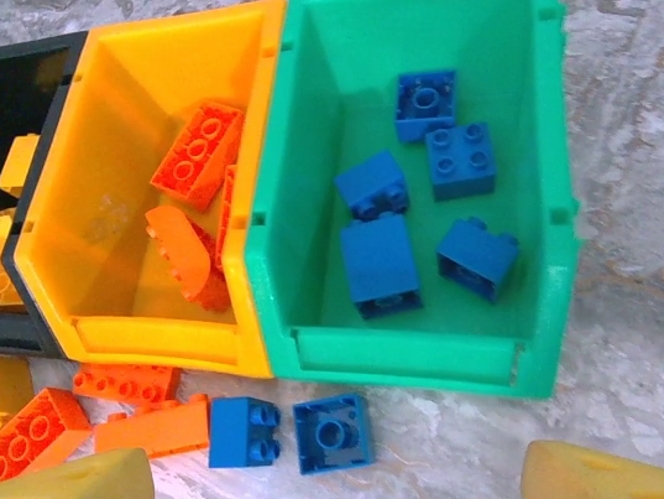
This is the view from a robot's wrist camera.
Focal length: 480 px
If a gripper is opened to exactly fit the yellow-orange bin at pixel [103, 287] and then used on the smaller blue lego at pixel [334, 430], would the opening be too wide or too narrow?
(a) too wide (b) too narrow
a
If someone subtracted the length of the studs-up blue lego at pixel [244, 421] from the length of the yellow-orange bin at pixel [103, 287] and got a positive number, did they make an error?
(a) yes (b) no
b
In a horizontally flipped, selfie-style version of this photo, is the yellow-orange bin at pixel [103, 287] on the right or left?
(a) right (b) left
a
